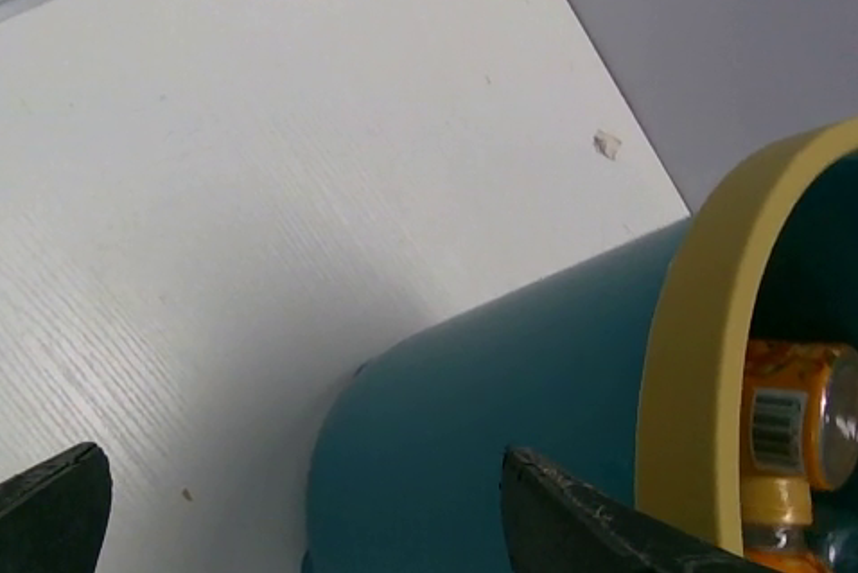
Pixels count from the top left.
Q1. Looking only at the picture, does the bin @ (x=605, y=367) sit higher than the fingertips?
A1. yes

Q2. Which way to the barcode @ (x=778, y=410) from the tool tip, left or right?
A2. right

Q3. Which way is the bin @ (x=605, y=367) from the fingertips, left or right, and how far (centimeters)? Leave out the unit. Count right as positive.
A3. 8.5

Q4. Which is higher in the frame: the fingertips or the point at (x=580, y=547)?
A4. the fingertips

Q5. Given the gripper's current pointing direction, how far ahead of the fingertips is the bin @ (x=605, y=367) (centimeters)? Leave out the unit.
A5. 5.0

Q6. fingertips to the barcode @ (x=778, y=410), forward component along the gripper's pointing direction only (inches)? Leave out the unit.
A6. 3.5

